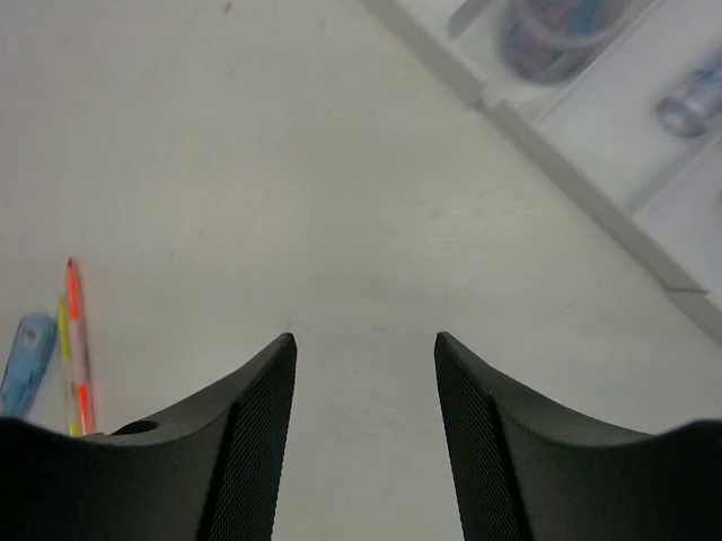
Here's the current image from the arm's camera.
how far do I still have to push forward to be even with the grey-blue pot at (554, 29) 17.9 cm.
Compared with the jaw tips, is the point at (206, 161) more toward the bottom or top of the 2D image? Top.
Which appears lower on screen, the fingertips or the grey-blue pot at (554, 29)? The fingertips.
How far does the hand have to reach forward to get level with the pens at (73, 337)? 9.2 cm.
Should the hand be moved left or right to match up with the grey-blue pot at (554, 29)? Right.
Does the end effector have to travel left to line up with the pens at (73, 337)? Yes.
